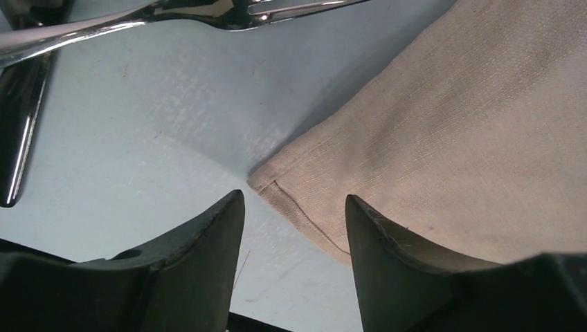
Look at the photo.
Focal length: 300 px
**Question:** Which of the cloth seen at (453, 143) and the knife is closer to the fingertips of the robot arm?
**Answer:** the cloth

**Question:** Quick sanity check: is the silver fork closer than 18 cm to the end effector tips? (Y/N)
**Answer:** Y

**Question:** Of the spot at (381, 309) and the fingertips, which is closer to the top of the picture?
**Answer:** the fingertips

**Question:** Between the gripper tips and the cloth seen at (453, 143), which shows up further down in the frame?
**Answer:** the gripper tips

